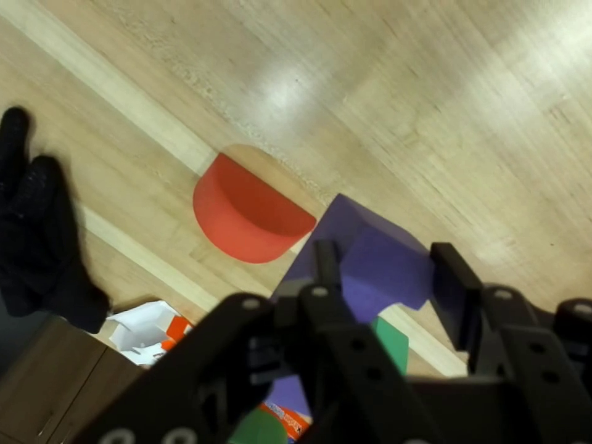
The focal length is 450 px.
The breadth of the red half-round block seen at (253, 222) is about 5 centimetres.
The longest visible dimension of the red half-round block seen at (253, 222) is 7 centimetres.
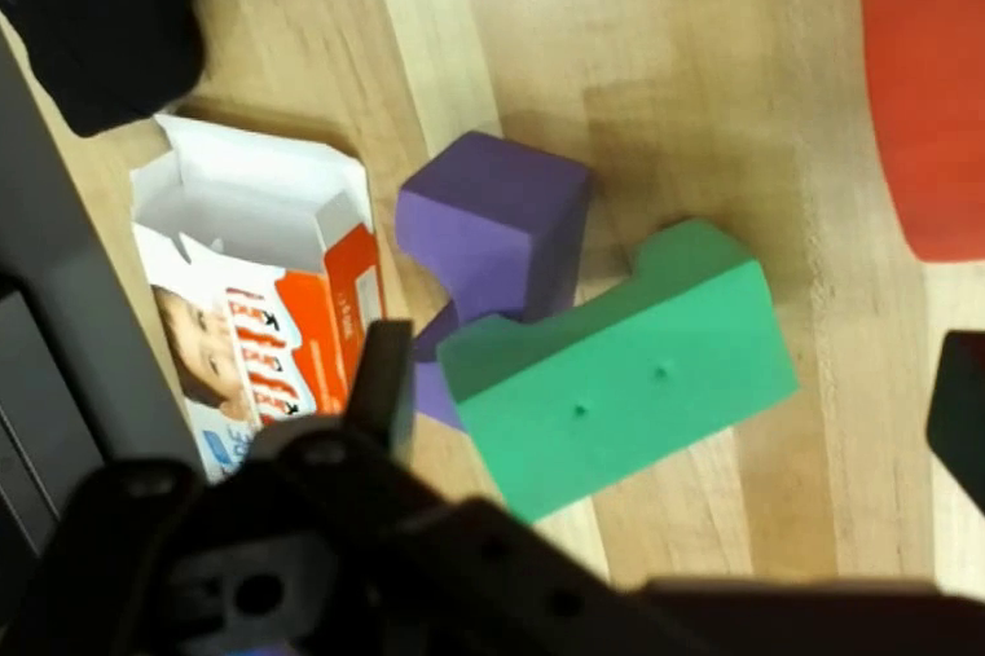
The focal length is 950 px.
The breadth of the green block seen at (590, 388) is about 4 centimetres.
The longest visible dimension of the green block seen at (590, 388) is 7 centimetres.
